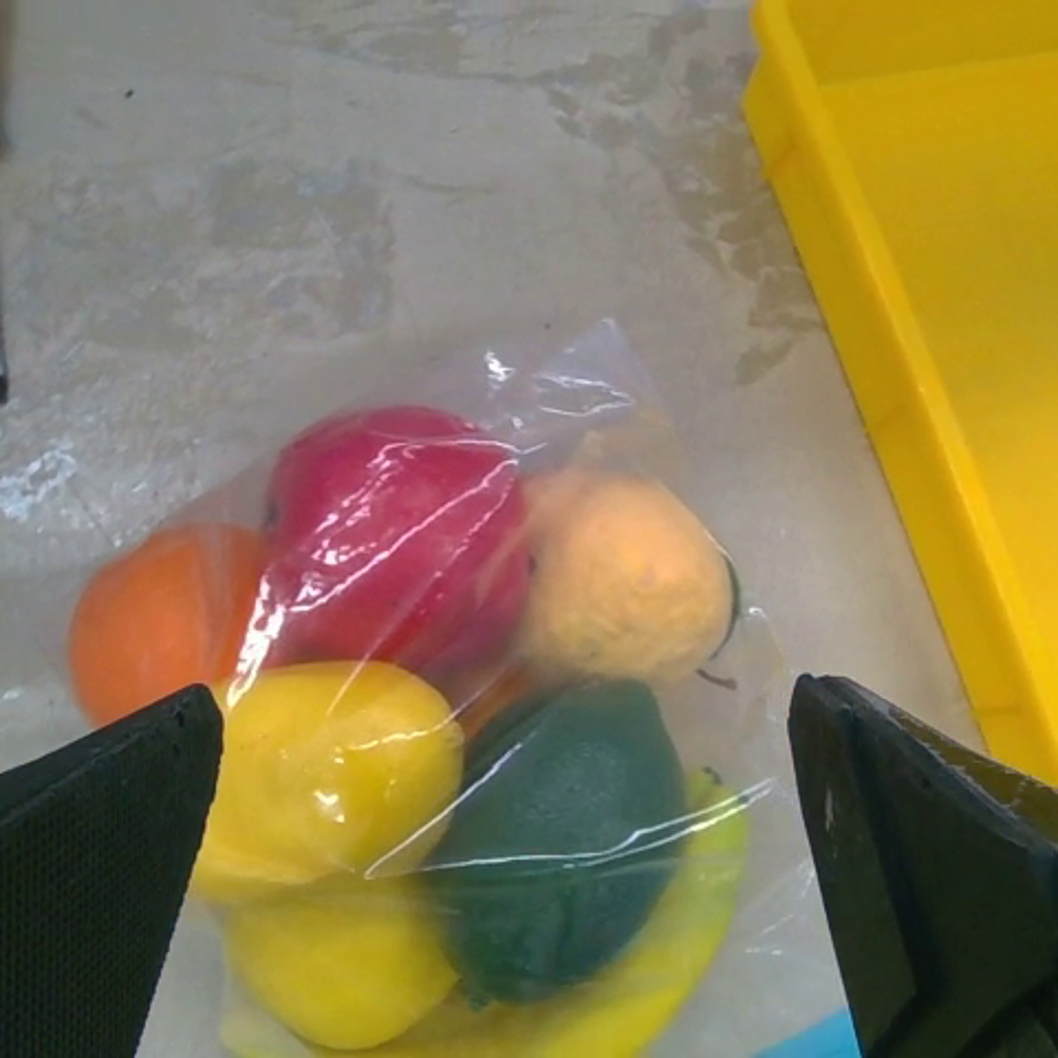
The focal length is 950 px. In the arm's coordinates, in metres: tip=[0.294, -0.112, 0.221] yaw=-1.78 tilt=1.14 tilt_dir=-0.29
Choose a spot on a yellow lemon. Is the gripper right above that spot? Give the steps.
Yellow lemon: pixel (344, 739)
Spot straight below the gripper: (472, 738)
Offset right in the picture ≈ -0.029 m
Offset up in the picture ≈ -0.002 m
Picture right, in the arm's axes = (cos(yaw), sin(yaw)) = (cos(-1.78), sin(-1.78)) = (-0.208, -0.978)
Picture up, in the arm's axes = (-sin(yaw), cos(yaw)) = (0.978, -0.208)
Move = offset right × picture right + offset up × picture up = -0.029 × (-0.208, -0.978) + (-0.002) × (0.978, -0.208) = (0.004, 0.029) m
Goal = tip + move = (0.294, -0.112) + (0.004, 0.029) = (0.298, -0.083) m
Length of the move = √(0.004² + 0.029²) = 0.029 m
Lined up (within 0.02 m)? 0.029 ≥ 0.02, so no
